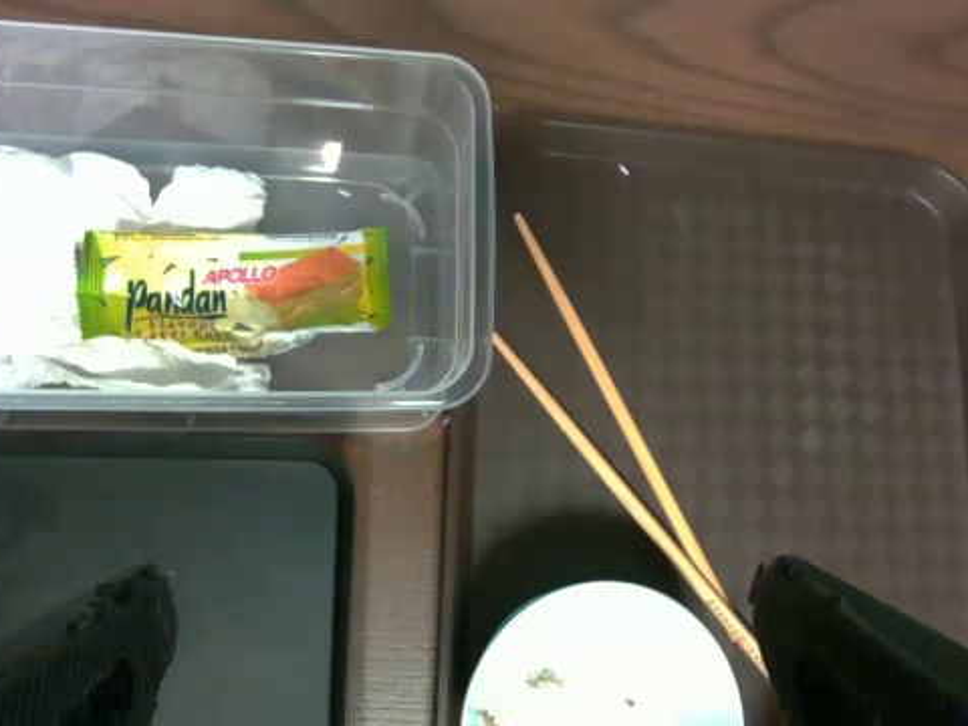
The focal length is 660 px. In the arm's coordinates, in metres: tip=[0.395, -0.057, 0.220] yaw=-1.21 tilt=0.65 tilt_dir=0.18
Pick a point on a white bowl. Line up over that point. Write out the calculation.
White bowl: pixel (603, 656)
Where the gripper would land: (391, 515)
Error right in the image ≈ 0.100 m
Error up in the image ≈ -0.063 m
Image right, in the arm's axes = (cos(yaw), sin(yaw)) = (cos(-1.21), sin(-1.21)) = (0.353, -0.936)
Image up, in the arm's axes = (-sin(yaw), cos(yaw)) = (0.936, 0.353)
Move = error right × image right + error up × image up = 0.100 × (0.353, -0.936) + (-0.063) × (0.936, 0.353) = (-0.024, -0.116) m
Target = tip + move = (0.395, -0.057) + (-0.024, -0.116) = (0.371, -0.173) m
Length of the move = √((-0.024)² + (-0.116)²) = 0.118 m
Lined up before the move (within 0.02 m)? 0.118 ≥ 0.02, so no
